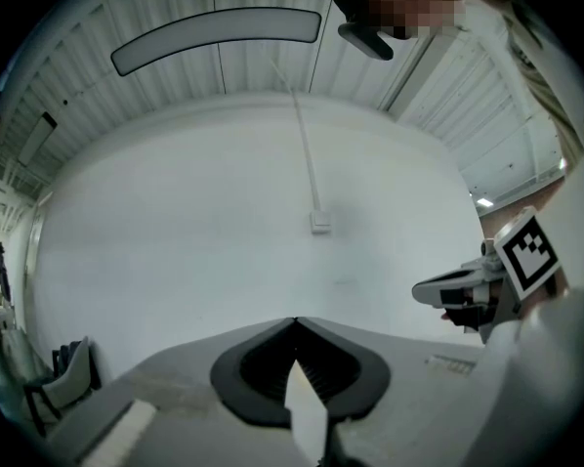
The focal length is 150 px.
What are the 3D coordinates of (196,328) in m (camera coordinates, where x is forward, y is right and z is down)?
(0.451, -0.373, 0.373)

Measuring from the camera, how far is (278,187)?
65.7cm

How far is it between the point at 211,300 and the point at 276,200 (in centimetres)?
49.2

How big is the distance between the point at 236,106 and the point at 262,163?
0.61 metres

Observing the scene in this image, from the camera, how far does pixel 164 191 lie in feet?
1.92

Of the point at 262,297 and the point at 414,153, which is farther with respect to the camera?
the point at 414,153

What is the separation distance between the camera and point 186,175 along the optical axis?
0.62 meters

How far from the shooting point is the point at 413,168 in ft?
2.80

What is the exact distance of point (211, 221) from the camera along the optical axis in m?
0.58

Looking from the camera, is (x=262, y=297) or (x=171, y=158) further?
(x=171, y=158)

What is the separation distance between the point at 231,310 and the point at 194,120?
1.16 m

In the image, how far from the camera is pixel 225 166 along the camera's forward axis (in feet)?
2.15

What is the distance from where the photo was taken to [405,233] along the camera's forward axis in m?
0.69

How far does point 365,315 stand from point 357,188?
610mm

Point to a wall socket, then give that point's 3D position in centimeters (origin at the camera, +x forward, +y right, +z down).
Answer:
(320, 220), at (59.2, 11.7, -5.4)

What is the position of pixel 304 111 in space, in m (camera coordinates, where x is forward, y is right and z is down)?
(0.852, 0.088, -0.835)

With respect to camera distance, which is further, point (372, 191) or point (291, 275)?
point (372, 191)

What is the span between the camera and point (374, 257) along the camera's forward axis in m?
0.62
